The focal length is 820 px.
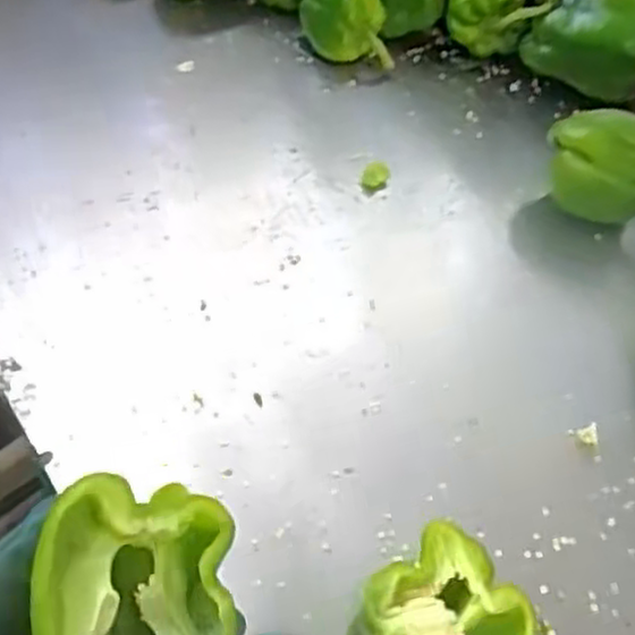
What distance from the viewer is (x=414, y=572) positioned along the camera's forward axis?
419 millimetres

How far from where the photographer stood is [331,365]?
1.870 feet

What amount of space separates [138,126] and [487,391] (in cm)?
36.5

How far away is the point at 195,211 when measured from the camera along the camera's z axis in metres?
0.647

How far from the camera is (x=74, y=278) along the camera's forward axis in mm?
591

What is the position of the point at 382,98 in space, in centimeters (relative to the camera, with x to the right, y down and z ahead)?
(5.7, -19.6, 77.9)

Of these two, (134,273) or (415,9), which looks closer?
(134,273)

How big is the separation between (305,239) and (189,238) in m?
0.089

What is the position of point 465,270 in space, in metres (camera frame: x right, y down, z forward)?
(0.111, -0.034, 0.643)

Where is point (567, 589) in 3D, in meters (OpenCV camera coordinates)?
(0.148, 0.161, 0.487)

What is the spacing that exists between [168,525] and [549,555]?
0.810 feet

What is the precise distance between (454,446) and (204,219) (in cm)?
25.8

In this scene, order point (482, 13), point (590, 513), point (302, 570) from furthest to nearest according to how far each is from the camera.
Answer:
1. point (482, 13)
2. point (590, 513)
3. point (302, 570)

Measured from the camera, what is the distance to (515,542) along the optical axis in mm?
503

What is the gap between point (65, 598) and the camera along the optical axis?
0.354 meters

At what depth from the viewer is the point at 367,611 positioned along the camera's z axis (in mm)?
389

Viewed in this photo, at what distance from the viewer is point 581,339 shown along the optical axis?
23.81 inches

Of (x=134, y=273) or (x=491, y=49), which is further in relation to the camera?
(x=491, y=49)

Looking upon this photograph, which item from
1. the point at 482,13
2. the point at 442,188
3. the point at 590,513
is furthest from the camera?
the point at 482,13

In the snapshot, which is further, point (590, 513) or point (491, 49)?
point (491, 49)

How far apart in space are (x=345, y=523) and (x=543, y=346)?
204 mm

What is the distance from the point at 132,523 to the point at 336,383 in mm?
220

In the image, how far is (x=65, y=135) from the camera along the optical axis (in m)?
0.691
